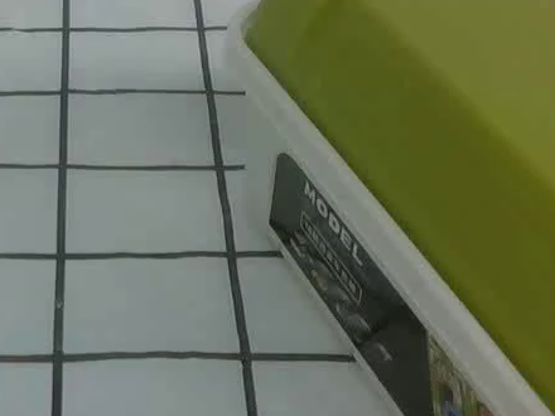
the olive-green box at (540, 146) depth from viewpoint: 235 mm
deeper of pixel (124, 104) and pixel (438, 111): Pixel (124, 104)
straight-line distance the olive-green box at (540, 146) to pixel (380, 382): 93 mm
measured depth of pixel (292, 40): 295 mm
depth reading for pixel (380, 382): 304 mm
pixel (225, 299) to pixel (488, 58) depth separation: 73 mm
